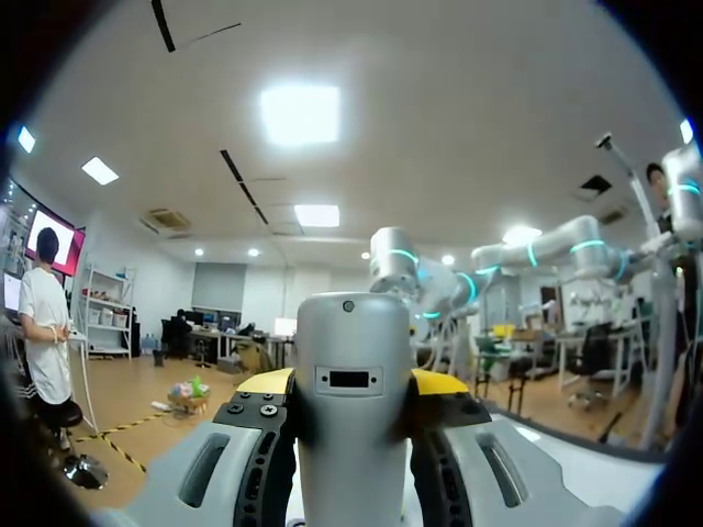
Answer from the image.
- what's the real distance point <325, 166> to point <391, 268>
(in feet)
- 7.2 feet.
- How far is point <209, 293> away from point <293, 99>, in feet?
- 16.0 feet.
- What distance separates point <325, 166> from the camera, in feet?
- 7.4 feet.
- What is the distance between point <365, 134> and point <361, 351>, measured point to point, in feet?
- 7.0 feet.
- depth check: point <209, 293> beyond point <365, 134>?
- Yes.
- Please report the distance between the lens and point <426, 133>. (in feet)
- 5.8 feet.
